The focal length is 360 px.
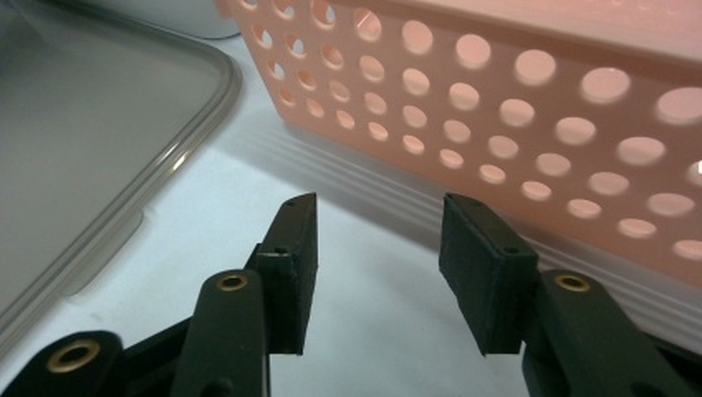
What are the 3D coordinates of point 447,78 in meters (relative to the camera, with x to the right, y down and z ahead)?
(0.027, -0.034, 0.100)

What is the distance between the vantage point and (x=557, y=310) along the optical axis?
0.06 m

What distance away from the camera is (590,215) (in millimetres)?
115

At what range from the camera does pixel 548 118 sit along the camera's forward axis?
93 mm

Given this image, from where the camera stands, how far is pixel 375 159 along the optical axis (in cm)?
16.1

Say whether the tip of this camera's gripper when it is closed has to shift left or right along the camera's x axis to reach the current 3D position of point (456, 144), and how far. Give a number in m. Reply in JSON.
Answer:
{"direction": "right", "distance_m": 0.027}

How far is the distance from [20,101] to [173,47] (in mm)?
93

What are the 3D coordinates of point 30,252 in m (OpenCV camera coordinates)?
(-0.138, 0.023, 0.155)

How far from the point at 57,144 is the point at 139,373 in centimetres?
18.3

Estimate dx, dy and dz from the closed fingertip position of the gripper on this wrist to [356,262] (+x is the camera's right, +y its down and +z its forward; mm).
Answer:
(-6, 16, 26)

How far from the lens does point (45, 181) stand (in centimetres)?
17.5

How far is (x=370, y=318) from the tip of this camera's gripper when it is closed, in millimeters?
37

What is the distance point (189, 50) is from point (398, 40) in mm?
160

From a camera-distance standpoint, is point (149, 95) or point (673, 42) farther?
point (149, 95)

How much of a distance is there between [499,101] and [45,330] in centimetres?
17.9

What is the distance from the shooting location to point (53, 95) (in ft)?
0.69

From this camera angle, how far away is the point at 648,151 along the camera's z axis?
86mm

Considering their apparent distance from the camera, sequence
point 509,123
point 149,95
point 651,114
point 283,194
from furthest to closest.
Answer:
point 149,95, point 283,194, point 509,123, point 651,114

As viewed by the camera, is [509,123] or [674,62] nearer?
[674,62]

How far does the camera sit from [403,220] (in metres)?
0.14

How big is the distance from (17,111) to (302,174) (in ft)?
0.59

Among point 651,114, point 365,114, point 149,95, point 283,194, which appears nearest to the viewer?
point 651,114

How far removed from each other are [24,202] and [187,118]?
85 millimetres

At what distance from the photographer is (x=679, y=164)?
85mm

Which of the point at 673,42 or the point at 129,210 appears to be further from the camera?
the point at 129,210

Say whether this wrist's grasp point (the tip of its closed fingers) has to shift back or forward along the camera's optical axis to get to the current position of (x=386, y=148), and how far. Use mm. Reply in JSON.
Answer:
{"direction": "forward", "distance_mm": 33}

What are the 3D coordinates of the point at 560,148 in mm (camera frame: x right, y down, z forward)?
(58, -14, 99)
